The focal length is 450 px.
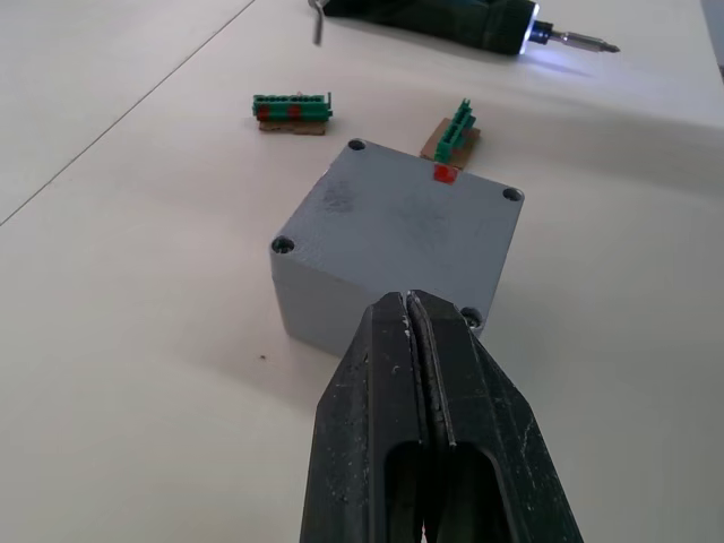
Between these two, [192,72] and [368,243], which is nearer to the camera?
[368,243]

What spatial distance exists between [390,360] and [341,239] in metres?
0.077

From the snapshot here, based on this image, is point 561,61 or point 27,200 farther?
point 561,61

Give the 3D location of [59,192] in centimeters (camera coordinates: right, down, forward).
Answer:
(-14.4, -3.7, 21.0)

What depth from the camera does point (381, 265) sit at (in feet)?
0.441

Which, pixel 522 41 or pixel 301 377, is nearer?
pixel 301 377

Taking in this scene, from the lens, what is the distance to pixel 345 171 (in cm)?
16.0

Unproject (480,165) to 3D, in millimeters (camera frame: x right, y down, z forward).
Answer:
(64, -57, 240)

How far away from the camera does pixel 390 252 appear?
0.137m

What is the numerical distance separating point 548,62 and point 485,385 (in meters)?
0.316

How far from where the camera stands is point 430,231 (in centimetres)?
14.4

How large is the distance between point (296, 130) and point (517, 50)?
172 millimetres

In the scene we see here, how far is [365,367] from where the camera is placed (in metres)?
0.067

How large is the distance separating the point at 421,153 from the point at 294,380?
0.142m

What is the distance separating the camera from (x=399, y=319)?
0.076 meters

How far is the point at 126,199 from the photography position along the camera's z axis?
210 millimetres

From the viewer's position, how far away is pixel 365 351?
7.0 centimetres
